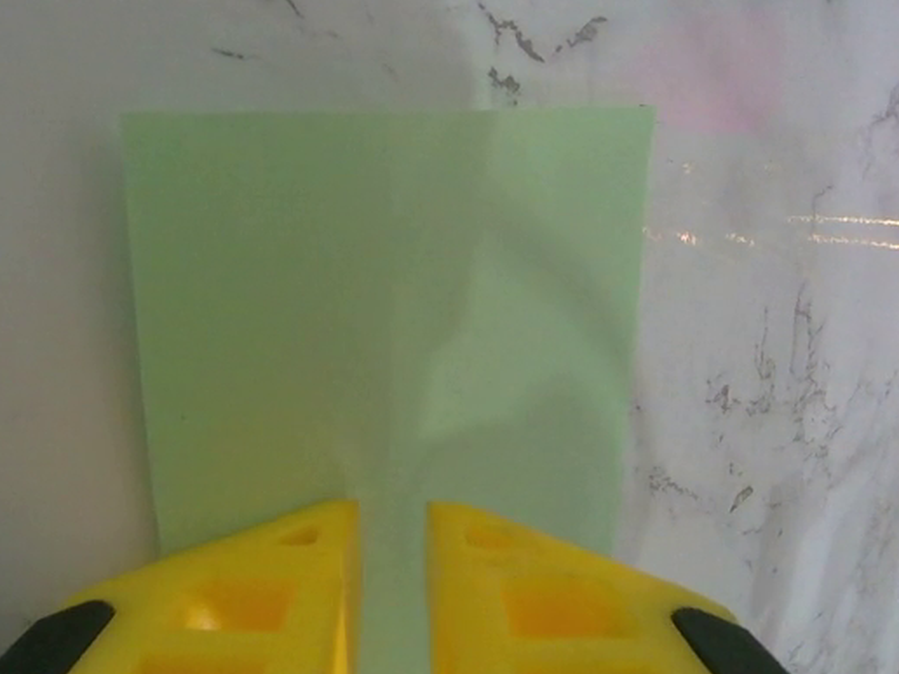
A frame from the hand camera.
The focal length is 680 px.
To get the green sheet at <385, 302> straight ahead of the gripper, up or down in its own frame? It's up in the gripper's frame.
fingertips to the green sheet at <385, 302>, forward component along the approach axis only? Around 0.01 m to go.
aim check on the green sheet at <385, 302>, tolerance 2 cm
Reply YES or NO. NO
